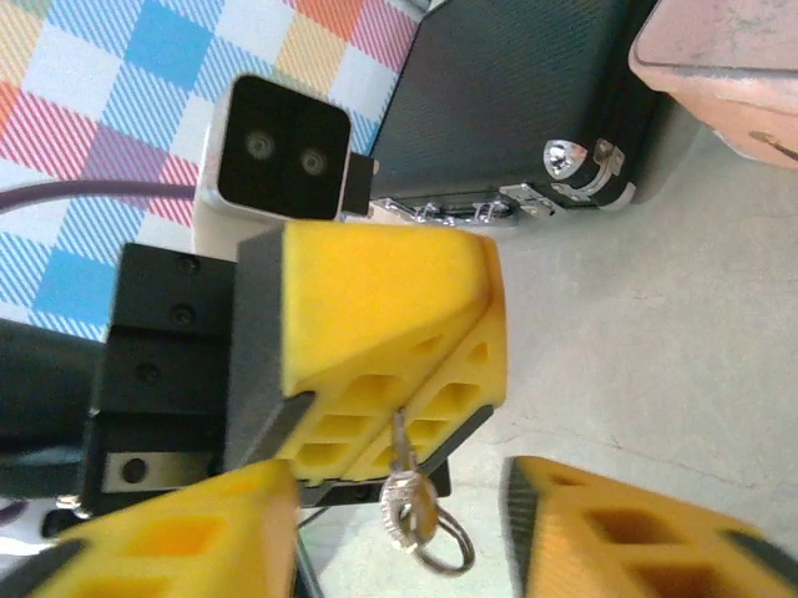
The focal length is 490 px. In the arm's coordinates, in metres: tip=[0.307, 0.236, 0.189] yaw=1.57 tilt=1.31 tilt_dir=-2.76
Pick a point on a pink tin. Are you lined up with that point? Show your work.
Pink tin: at (721, 55)
Spot straight below the gripper: (416, 488)
Offset right in the picture ≈ 0.076 m
Offset up in the picture ≈ 0.143 m
Picture right, in the arm's axes = (cos(yaw), sin(yaw)) = (cos(1.57), sin(1.57)) = (0.001, 1.000)
Picture up, in the arm's axes = (-sin(yaw), cos(yaw)) = (-1.000, 0.001)
Move = offset right × picture right + offset up × picture up = 0.076 × (0.001, 1.000) + 0.143 × (-1.000, 0.001) = (-0.143, 0.076) m
New position = tip + move = (0.307, 0.236) + (-0.143, 0.076) = (0.164, 0.312) m
Distance to move = √((-0.143)² + 0.076²) = 0.162 m
Lined up (within 0.02 m)? 0.162 ≥ 0.02, so no
